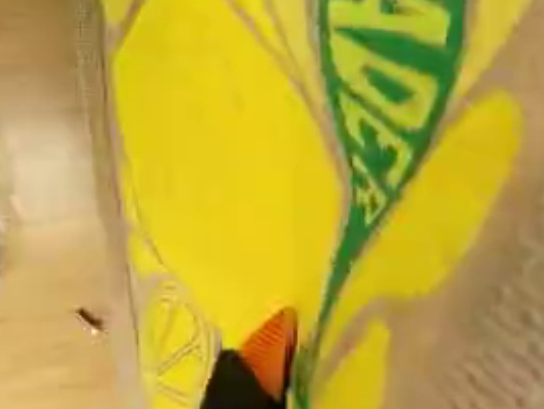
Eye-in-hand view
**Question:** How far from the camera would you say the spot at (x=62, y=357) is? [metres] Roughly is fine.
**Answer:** That's 0.37 metres.

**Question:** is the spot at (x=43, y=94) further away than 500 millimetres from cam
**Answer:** No.

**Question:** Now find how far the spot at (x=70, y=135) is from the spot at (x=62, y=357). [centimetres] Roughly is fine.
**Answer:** Best guess: 17 centimetres.

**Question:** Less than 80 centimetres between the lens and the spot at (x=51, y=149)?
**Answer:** Yes.

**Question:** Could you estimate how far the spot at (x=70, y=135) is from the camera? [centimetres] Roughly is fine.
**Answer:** Looks like 32 centimetres.

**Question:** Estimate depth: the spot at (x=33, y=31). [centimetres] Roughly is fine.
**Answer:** I'd say 29 centimetres.

